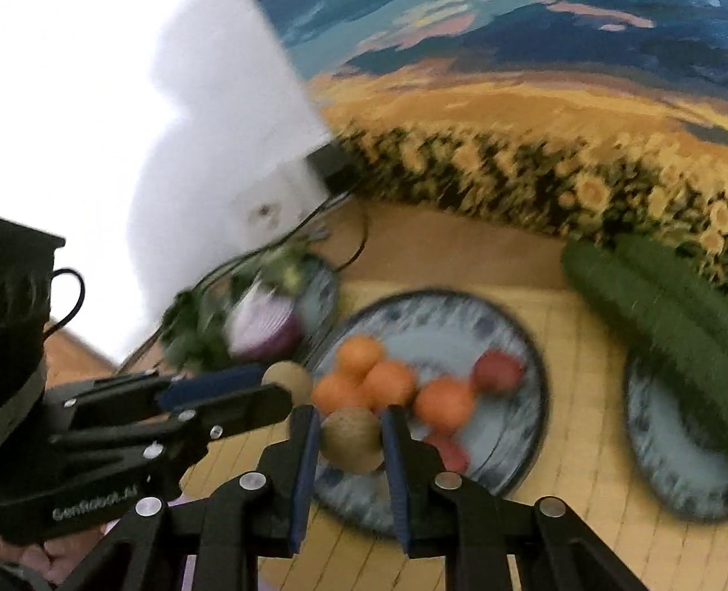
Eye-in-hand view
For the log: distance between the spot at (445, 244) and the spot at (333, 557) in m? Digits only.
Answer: 0.273
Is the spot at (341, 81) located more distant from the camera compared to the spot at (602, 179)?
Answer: yes
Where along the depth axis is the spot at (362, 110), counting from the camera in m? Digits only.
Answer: 0.302
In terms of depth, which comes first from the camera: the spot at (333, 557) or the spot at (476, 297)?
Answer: spot at (333, 557)
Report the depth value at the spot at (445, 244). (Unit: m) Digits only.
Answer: 0.315
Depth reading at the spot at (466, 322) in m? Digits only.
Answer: 0.233
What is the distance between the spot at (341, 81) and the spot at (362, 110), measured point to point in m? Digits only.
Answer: 0.037
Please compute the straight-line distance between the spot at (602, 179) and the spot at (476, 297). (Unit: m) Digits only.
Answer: 0.129
